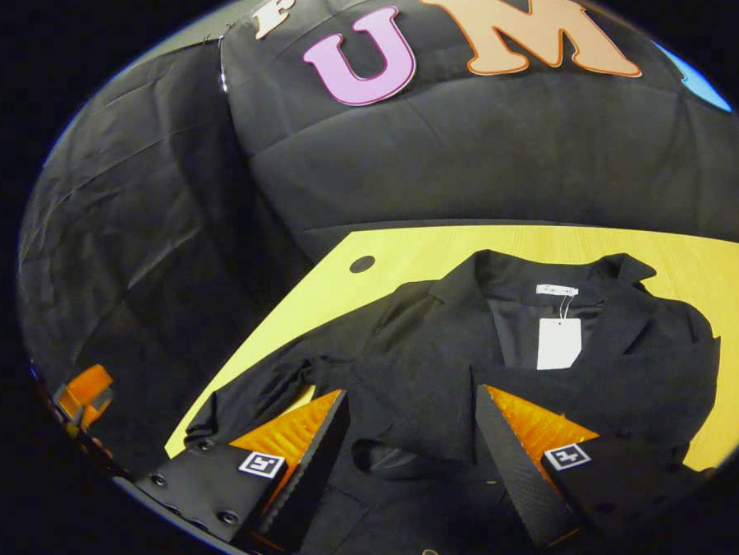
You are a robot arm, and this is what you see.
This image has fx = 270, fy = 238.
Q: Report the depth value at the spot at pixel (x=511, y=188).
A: about 46.0 centimetres
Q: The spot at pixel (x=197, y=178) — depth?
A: about 66.2 centimetres
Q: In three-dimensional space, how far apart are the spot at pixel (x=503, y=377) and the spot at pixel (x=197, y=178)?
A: about 92.6 centimetres
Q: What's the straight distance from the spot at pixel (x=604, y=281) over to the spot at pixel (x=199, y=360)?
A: about 95.3 centimetres
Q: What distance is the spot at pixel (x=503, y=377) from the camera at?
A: about 19.8 centimetres
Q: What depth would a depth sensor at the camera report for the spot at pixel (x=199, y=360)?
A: about 67.0 centimetres
